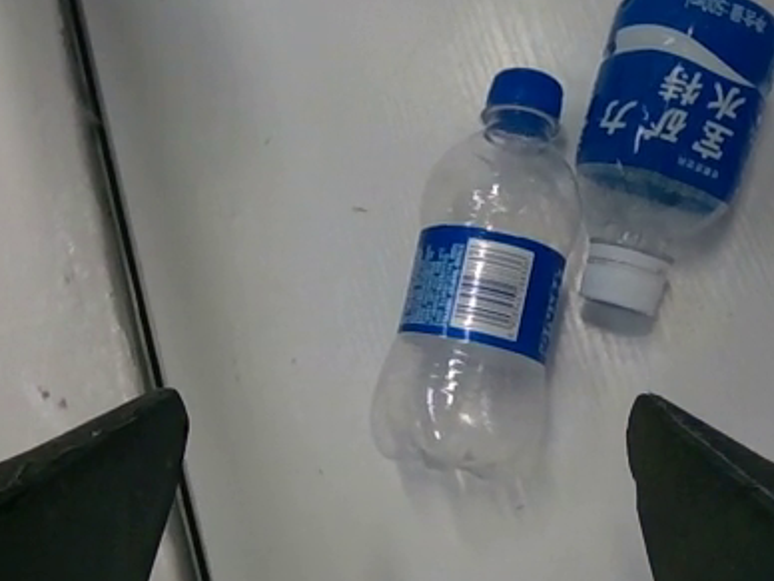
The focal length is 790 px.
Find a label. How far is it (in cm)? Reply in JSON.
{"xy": [483, 286], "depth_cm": 27.4}
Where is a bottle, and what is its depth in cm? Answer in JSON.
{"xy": [461, 394], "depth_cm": 27.0}
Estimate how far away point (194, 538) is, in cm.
34.3
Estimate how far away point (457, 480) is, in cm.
32.1
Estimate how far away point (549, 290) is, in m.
0.285
